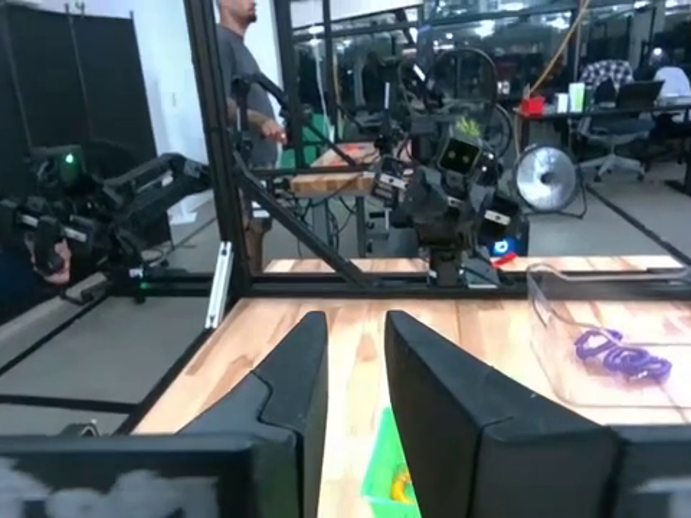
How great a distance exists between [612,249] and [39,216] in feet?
11.023

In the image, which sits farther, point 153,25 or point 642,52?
point 642,52

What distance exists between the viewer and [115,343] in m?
2.455

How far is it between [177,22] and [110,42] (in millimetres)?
661

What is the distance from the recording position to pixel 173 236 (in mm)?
3645

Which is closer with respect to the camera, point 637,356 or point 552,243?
point 637,356

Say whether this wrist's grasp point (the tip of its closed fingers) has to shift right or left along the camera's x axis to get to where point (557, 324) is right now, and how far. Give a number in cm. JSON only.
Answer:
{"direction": "right", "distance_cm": 23.5}

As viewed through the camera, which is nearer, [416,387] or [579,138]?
[416,387]

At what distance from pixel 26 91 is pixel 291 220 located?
2.643m

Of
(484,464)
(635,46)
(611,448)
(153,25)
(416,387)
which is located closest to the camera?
(611,448)

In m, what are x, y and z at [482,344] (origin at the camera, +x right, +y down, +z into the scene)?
(0.186, 0.116, 0.647)

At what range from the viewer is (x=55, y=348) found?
2430mm

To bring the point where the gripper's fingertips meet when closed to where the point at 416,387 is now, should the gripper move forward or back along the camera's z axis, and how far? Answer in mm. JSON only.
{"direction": "back", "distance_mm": 24}

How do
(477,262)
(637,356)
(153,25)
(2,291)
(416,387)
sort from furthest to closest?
(153,25) > (477,262) > (2,291) > (637,356) > (416,387)

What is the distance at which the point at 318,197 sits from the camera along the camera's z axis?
1.848 metres

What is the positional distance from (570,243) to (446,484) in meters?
3.614

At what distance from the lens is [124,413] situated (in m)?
1.885

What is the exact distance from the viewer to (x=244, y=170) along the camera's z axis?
0.764 metres

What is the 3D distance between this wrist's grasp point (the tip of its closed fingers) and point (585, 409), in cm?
49.7

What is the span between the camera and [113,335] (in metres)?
2.527

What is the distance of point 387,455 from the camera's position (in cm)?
42.1

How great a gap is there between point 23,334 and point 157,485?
3202 millimetres

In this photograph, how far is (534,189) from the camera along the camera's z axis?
3.796 m

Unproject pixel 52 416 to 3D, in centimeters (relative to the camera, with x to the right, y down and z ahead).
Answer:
(-122.7, 66.1, 188.8)

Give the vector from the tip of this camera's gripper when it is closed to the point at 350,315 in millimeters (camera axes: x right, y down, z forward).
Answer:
(3, 72, 638)

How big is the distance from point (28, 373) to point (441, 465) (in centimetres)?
271.0

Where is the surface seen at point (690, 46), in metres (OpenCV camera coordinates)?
(3.071, -1.894, 4.288)
